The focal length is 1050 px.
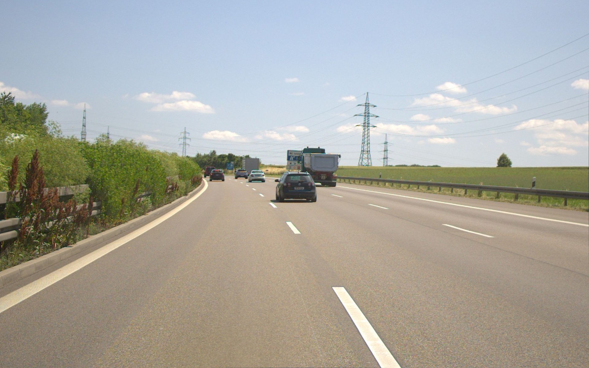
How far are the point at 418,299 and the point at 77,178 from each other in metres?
11.1

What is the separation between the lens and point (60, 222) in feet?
63.2

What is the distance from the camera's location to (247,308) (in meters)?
11.5

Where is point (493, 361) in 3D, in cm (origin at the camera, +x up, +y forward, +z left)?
(-140, 836, -158)

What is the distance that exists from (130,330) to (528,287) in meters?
5.86

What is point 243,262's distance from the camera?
17203 millimetres

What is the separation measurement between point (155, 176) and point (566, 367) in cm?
2616

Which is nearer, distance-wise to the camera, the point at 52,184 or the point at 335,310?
the point at 335,310

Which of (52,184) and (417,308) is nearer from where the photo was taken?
(417,308)

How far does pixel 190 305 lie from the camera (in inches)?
462

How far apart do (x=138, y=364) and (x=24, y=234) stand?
29.4 ft

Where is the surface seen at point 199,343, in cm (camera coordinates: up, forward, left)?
(-138, 920, 83)

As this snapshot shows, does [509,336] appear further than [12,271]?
No

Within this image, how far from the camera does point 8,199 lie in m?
16.4

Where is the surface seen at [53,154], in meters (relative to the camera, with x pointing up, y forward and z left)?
(0.57, 20.67, 4.72)

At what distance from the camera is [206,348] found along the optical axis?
29.3 feet

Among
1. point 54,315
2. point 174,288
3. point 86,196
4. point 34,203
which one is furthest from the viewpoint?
point 86,196

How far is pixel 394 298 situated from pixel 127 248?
8.84 meters

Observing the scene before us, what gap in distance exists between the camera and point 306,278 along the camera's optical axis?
1479 cm

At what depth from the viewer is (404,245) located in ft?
68.2

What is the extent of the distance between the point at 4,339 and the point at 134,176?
1973 cm

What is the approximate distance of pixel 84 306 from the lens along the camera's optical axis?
11693 mm

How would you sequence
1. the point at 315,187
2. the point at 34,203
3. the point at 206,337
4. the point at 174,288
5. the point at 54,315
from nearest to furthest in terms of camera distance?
the point at 206,337 → the point at 54,315 → the point at 174,288 → the point at 34,203 → the point at 315,187
